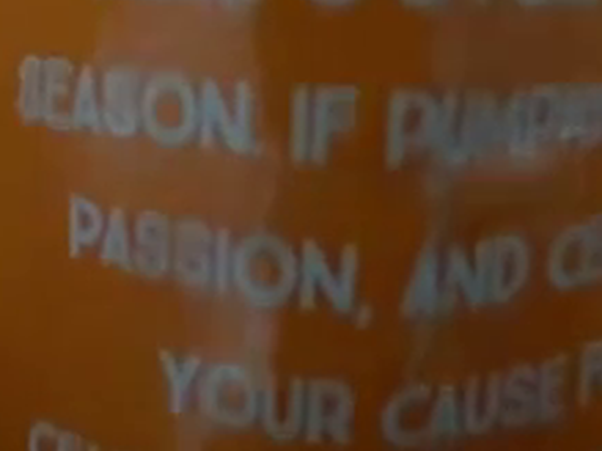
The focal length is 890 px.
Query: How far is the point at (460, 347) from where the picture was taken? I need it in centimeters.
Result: It's roughly 5.7 cm from the lens.
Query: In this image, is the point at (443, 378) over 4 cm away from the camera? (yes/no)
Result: yes
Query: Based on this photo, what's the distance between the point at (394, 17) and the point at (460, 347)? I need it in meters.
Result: About 0.020 m.
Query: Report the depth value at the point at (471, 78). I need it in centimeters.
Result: The depth is 5.5 cm.
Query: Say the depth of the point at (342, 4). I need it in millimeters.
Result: Somewhere near 53 mm.
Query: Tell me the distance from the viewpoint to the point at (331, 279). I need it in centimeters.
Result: About 5.4 cm.
